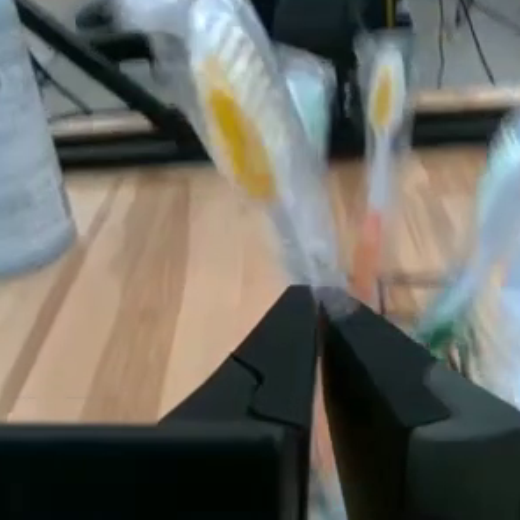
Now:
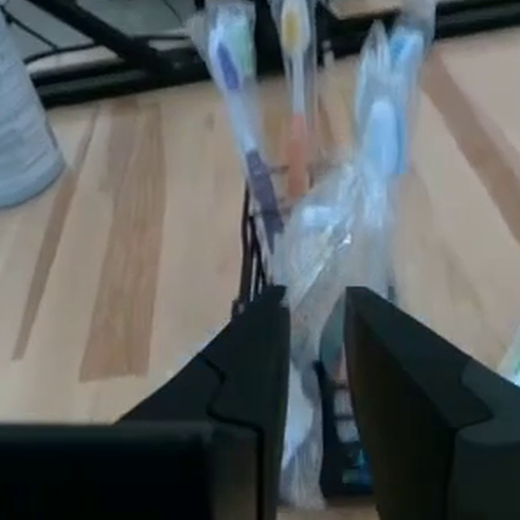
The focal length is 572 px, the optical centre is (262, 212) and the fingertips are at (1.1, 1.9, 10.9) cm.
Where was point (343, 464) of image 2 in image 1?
out of view
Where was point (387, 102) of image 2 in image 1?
out of view
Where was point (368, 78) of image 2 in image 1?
[515, 168]
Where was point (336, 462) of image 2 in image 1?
out of view
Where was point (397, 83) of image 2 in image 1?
out of view
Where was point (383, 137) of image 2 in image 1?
out of view
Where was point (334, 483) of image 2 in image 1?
out of view
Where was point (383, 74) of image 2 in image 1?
out of view
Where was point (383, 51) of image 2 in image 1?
out of view
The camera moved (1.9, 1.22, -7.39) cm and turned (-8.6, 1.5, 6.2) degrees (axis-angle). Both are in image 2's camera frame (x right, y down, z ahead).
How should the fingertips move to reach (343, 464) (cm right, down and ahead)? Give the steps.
In image 1: out of view, so can't triangulate
Estimated depth ≈ 28.2 cm
Right of the camera = (x - centre x) × depth / focal length = (343 - 262) × 28.2 / 572 = 4.0 cm
Down from the camera = (y - centre y) × depth / focal length = (464 - 212) × 28.2 / 572 = 12.4 cm
From the fingertips = (right, down, depth) - fingertips = (4.0, 12.4, 28.2) - (1.1, 1.9, 10.9) = (2.9, 10.5, 17.3) cm
Between the fingers? no
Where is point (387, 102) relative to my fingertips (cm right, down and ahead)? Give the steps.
In image 1: out of view, so can't triangulate
Estimated depth ≈ 21.0 cm
Right of the camera = (x - centre x) × depth / focal length = (387 - 262) × 21.0 / 572 = 4.6 cm
Down from the camera = (y - centre y) × depth / focal length = (102 - 212) × 21.0 / 572 = -4.0 cm
From the fingertips = (right, down, depth) - fingertips = (4.6, -4.0, 21.0) - (1.1, 1.9, 10.9) = (3.5, -5.9, 10.1) cm
Between the fingers? no
